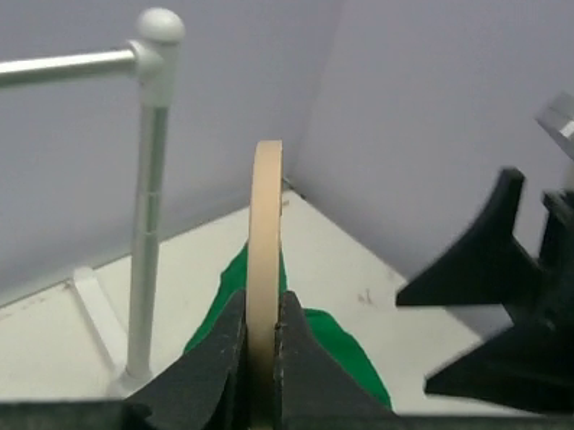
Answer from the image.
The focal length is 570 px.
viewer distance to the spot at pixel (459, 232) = 35 in
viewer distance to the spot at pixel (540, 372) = 12 in
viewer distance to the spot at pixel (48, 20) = 22 in
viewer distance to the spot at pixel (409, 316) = 33 in
